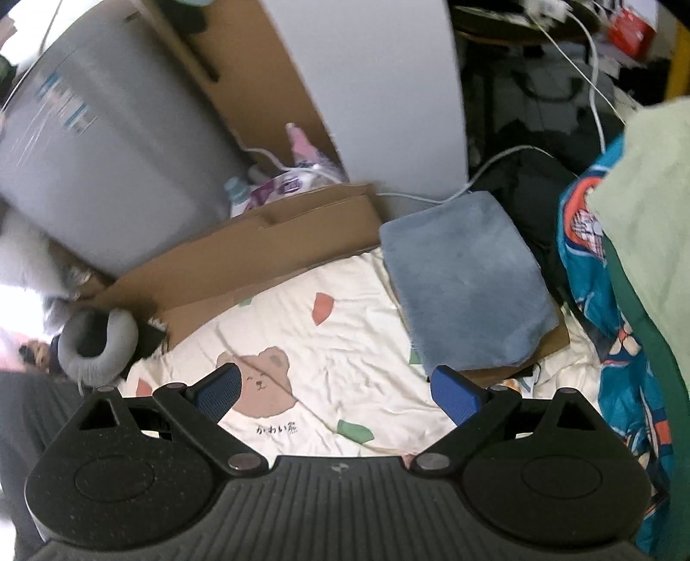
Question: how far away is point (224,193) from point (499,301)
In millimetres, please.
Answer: 663

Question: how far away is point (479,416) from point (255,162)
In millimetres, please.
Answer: 932

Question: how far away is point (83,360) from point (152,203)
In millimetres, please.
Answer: 521

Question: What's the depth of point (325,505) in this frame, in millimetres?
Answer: 47

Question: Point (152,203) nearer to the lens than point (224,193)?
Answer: yep

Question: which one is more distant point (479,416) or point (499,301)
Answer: point (499,301)

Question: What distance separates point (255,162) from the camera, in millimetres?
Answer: 851

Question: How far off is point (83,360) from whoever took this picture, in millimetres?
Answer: 678

